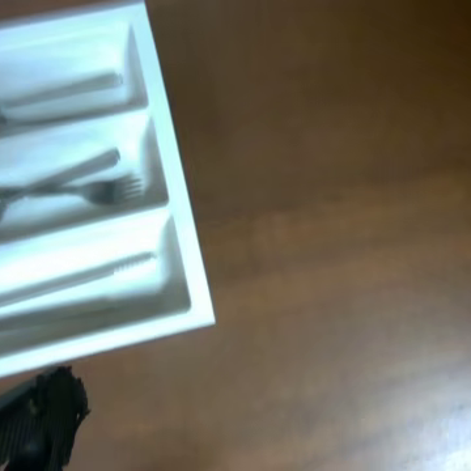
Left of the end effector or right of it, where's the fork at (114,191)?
left
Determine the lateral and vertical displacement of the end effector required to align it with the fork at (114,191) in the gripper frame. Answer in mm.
left: 173, down: 73
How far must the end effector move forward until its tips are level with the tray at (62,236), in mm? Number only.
278
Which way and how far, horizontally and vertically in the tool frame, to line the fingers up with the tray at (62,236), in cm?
left: 19.9, down: 9.1
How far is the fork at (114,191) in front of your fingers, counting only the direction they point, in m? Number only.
0.348
